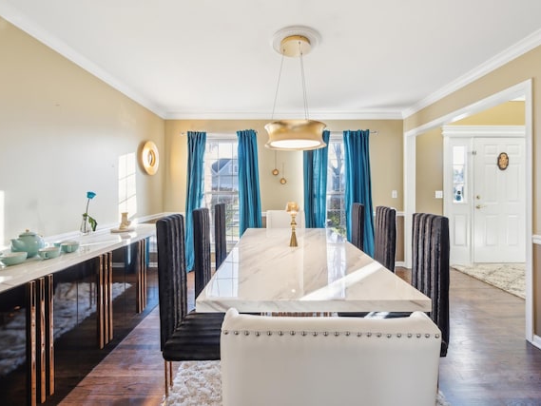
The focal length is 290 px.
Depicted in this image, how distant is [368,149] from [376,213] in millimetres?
2109

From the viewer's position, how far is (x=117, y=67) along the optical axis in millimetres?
2932

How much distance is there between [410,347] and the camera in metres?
0.61

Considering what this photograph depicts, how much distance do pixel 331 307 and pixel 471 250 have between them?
462cm

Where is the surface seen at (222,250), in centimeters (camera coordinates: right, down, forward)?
(-46, 45, 281)

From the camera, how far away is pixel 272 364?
0.63m

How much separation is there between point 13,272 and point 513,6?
336 cm

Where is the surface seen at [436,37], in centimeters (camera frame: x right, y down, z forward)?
(133, -132, 230)

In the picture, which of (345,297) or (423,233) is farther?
(423,233)

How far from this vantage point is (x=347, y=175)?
4.45m

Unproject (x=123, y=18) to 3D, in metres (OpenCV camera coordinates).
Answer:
(-1.04, -1.30, 2.11)

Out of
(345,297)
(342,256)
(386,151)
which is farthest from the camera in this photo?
(386,151)

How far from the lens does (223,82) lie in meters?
3.32

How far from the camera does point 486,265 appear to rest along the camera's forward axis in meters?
4.56

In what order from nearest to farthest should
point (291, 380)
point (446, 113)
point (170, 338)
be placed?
point (291, 380), point (170, 338), point (446, 113)

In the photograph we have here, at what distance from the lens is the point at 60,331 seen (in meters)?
1.73

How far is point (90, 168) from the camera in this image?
284 cm

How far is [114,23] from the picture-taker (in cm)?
217

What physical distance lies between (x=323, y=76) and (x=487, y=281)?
3.40 metres

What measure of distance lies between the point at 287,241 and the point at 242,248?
45 centimetres

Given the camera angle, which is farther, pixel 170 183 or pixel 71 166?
pixel 170 183

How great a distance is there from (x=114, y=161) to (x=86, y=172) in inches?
19.6
